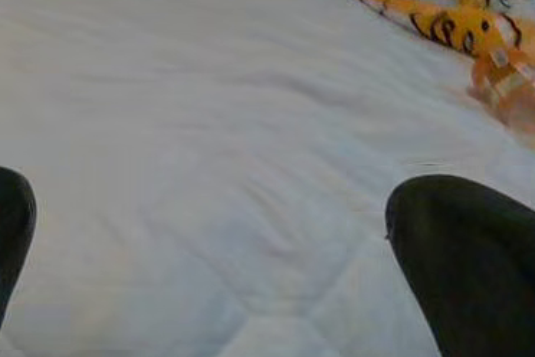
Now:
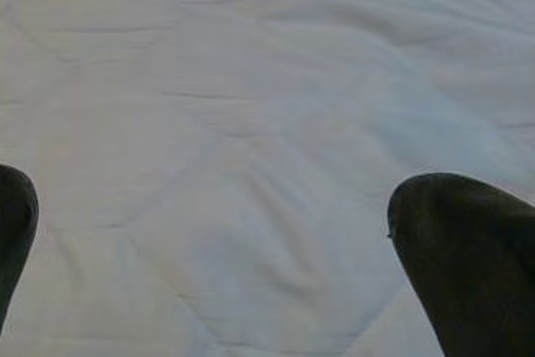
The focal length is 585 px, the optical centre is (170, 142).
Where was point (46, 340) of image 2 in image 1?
[101, 288]
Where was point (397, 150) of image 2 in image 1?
[337, 171]
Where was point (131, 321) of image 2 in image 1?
[165, 276]
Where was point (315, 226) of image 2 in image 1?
[290, 215]
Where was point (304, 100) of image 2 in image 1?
[265, 136]
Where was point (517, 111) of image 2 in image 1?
[410, 152]
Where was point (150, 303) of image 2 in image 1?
[178, 263]
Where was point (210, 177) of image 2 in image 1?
[207, 182]
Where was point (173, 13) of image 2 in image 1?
[152, 75]
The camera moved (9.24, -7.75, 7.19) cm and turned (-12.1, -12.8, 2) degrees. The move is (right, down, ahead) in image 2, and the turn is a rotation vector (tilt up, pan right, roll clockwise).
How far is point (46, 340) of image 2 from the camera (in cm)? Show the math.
Same point in image 1: (101, 288)
Lens distortion: small
Without the rotation = (101, 288) rotated by (12.1, 12.8, -2) degrees = (236, 161)
Disparity in x = 236 - 46 = 190 px
Pixels from centre = 236 - 170 = 66 px
Depth = (focal length * move right - pixels from centre * move ahead) / disparity = (585 * 9.24 - 66 * 7.19) / 190 = (5405.4 - 474.54) / 190 = 4930.86 / 190 = 26.0 cm
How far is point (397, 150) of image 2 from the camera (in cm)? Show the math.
Same point in image 1: (337, 171)
Lens distortion: small
Without the rotation = (337, 171) rotated by (12.1, 12.8, -2) degrees = (493, 34)
Disparity in y = 34 - 150 = -116 px
Pixels from centre = 34 - 142 = -108 px
Depth = (focal length * move down - pixels from centre * move ahead) / disparity = (585 * (-7.75) - (-108) * 7.19) / (-116) = (-4533.75 - (-776.52)) / (-116) = -3757.23 / (-116) = 32.4 cm
